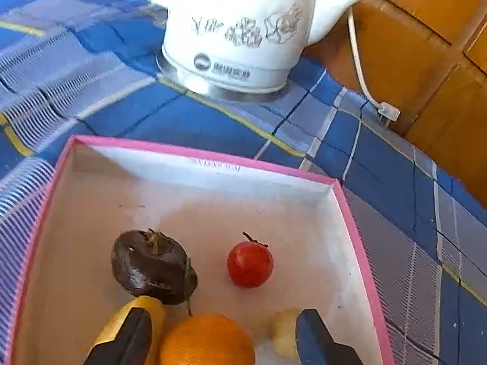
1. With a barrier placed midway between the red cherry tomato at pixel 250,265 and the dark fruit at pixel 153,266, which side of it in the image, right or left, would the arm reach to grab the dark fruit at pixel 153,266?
left
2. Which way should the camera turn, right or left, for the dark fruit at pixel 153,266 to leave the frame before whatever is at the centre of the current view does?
right
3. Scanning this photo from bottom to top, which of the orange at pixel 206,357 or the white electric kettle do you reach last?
the white electric kettle
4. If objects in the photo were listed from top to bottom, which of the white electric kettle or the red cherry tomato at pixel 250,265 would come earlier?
the white electric kettle
